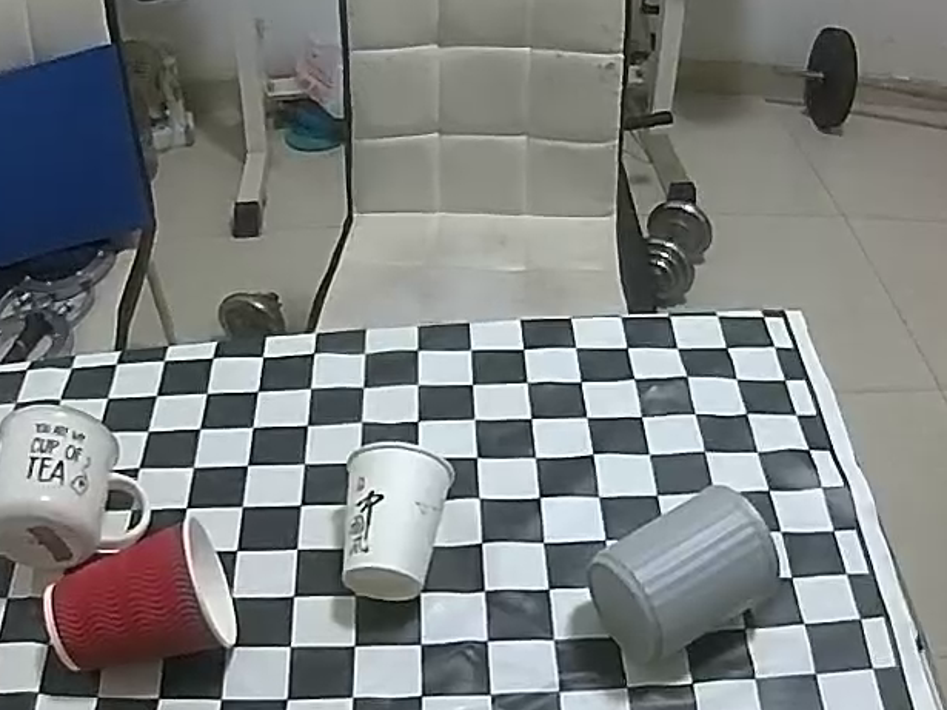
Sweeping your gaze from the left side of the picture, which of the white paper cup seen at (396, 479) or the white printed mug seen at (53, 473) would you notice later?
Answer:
The white paper cup.
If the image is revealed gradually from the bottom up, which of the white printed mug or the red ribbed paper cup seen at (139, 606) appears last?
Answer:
The white printed mug.
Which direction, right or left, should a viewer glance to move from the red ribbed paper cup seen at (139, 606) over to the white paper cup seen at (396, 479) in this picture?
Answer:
Right.
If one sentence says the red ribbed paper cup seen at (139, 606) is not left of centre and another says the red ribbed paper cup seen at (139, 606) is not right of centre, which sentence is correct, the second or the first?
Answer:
The second.
